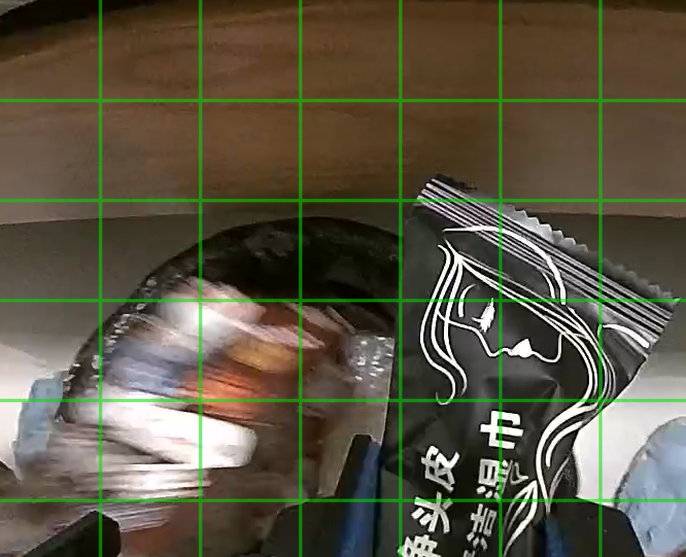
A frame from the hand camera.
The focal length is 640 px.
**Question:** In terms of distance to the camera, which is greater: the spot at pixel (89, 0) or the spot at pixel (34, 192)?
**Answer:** The spot at pixel (34, 192)

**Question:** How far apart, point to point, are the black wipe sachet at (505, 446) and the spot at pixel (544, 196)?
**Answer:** 0.192 meters

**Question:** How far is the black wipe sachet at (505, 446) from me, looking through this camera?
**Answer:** 0.105 meters

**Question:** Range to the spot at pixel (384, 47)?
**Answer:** 0.181 meters

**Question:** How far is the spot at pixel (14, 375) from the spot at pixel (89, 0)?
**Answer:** 0.565 meters

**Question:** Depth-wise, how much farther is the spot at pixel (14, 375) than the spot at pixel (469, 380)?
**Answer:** 0.517 meters

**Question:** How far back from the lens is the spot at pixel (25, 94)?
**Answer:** 0.211 meters

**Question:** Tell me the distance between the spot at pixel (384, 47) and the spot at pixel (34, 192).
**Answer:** 0.212 meters

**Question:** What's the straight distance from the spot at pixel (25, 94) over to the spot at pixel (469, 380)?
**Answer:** 0.196 meters

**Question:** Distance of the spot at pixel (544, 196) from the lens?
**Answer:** 0.274 meters

